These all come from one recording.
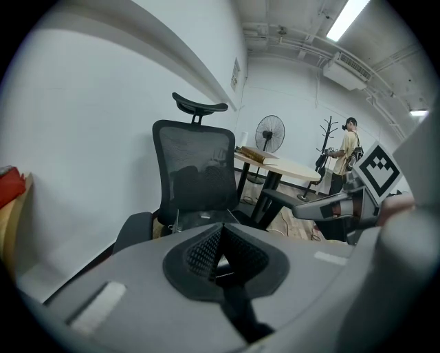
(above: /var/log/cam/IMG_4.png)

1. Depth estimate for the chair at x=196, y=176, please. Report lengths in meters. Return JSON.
{"value_m": 0.5}
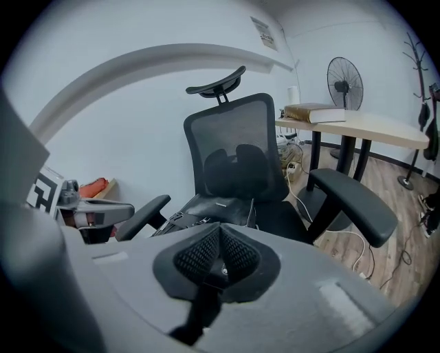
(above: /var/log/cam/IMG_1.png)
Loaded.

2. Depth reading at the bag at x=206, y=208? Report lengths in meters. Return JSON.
{"value_m": 0.3}
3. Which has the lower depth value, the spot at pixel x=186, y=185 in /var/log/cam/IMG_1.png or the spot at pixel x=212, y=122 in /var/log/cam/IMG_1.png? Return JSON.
{"value": "spot at pixel x=212, y=122 in /var/log/cam/IMG_1.png"}
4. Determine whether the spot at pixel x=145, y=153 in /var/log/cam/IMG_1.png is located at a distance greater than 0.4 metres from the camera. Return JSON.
{"value": true}
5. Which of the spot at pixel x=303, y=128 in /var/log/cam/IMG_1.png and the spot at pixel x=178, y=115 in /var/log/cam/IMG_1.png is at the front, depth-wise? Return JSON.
{"value": "spot at pixel x=303, y=128 in /var/log/cam/IMG_1.png"}
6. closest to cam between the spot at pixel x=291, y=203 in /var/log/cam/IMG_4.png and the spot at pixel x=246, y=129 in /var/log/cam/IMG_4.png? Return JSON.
{"value": "spot at pixel x=291, y=203 in /var/log/cam/IMG_4.png"}
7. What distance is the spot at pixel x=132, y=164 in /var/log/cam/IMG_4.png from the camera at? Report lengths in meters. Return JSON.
{"value_m": 0.6}
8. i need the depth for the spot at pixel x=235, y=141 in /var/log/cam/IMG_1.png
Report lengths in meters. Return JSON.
{"value_m": 0.5}
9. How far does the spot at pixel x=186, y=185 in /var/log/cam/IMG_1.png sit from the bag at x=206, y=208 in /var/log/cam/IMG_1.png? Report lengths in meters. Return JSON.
{"value_m": 0.6}
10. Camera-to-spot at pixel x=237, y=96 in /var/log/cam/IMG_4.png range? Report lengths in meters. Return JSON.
{"value_m": 1.7}
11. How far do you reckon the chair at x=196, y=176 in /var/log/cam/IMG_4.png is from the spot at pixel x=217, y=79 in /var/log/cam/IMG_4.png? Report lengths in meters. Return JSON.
{"value_m": 1.1}
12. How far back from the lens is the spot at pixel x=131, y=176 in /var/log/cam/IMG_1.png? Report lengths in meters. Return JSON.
{"value_m": 0.6}
